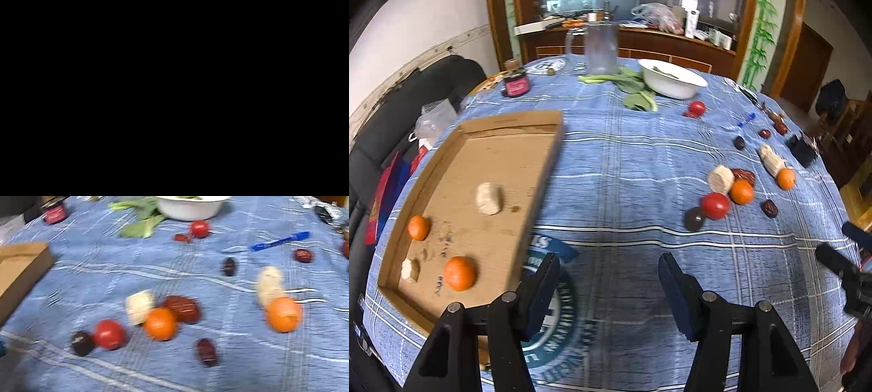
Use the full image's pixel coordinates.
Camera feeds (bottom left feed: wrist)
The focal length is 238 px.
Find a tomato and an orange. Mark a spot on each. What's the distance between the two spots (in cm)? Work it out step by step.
Tomato: at (109, 334), depth ≈ 21.3 cm
Orange: at (161, 323), depth ≈ 22.0 cm
Gap across the image ≈ 5.1 cm
Depth gap = 22.0 - 21.3 = 0.7 cm
Total distance = sqrt(gap across the image^2 + depth gap^2) = sqrt(5.1^2 + 0.7^2) = 5.1 cm
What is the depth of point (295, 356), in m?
0.220
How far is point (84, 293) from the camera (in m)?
0.282
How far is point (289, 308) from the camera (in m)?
0.221
